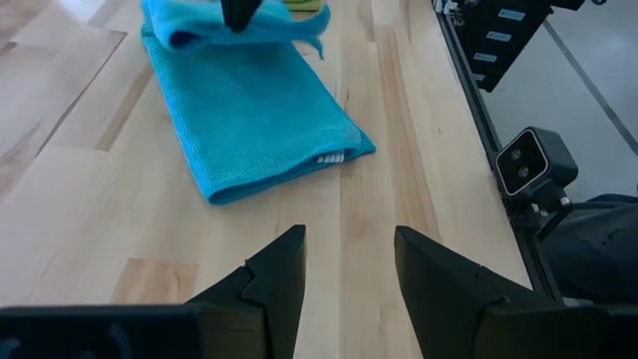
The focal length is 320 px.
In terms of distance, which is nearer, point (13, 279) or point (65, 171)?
point (13, 279)

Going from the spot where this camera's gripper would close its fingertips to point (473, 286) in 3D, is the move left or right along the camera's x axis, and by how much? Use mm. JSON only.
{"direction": "right", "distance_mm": 20}

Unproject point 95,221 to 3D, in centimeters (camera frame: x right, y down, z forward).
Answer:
(-14.8, 2.5, 20.8)

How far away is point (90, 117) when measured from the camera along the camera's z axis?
0.257 m

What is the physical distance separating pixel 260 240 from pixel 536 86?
2274 millimetres

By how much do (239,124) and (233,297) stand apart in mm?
222

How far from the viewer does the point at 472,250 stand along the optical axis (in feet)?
0.791

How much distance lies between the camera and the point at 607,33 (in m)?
2.551

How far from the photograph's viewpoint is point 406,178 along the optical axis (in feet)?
0.895

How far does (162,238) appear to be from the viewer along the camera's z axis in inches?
8.24

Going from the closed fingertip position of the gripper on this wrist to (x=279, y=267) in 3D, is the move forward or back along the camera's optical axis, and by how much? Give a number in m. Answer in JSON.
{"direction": "back", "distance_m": 0.036}

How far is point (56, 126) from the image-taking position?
247mm

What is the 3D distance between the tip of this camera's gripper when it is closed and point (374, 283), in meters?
0.118

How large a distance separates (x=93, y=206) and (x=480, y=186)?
0.299 metres

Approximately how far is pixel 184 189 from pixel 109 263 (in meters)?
0.066

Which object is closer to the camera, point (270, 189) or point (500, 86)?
point (270, 189)

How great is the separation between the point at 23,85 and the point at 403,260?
337 millimetres

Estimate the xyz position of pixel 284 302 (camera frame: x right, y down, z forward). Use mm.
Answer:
(-8, 27, 72)

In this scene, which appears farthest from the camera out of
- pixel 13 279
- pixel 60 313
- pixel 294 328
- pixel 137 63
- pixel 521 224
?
pixel 137 63

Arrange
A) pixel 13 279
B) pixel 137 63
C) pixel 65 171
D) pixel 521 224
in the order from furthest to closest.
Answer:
pixel 137 63 → pixel 521 224 → pixel 65 171 → pixel 13 279

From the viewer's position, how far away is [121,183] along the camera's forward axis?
227mm

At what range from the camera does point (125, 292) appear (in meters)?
0.187

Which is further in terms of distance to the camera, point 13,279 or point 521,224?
point 521,224

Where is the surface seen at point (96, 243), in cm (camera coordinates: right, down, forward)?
(-14.1, 3.8, 20.0)

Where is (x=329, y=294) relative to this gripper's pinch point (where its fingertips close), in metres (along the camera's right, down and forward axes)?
(-0.005, 0.052, 0.096)

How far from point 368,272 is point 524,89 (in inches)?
84.16

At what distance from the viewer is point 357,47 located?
0.378 meters
